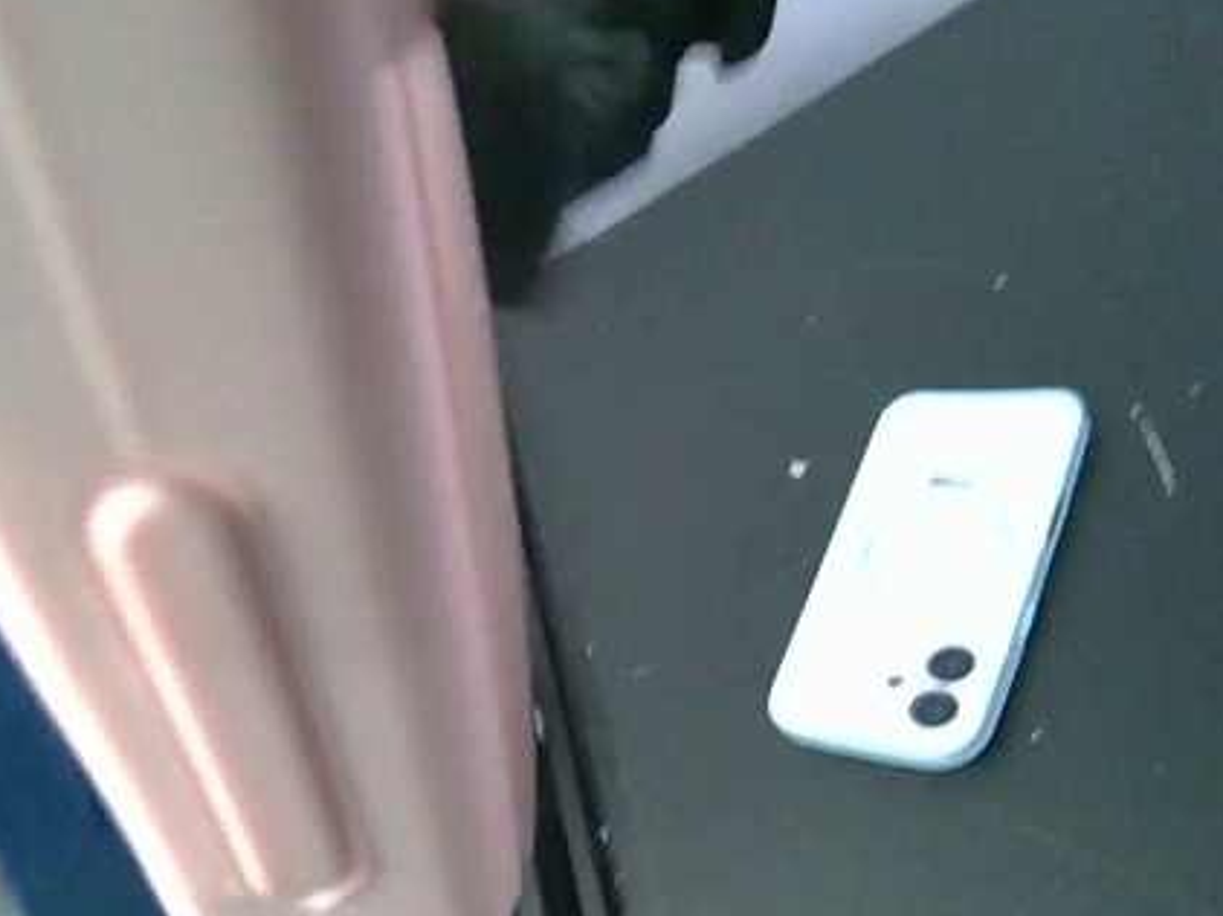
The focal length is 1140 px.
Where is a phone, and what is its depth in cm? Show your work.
Location: (908, 644)
Endpoints: (836, 533), (1036, 600)
Apparent span = √((1036 − 836)² + (600 − 533)²) = 211 px
Real span ≈ 7.7 cm
Depth = focal length × real span / apparent span = 1140 × 7.7 / 211 = 41.6 cm
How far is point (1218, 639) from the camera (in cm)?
34.0
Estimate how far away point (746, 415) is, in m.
0.504
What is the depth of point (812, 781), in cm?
38.8
